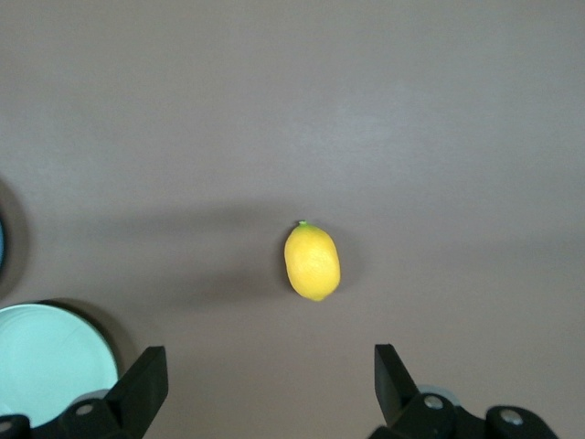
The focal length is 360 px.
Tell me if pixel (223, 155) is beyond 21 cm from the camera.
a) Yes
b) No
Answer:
a
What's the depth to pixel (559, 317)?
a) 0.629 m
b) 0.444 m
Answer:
b
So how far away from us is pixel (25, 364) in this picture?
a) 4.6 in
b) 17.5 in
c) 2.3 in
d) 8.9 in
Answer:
b
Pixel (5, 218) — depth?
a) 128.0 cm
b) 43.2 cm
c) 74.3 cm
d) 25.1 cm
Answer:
b
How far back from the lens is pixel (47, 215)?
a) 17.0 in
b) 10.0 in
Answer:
a
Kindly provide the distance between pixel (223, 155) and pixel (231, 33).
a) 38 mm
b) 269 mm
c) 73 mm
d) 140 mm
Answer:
d
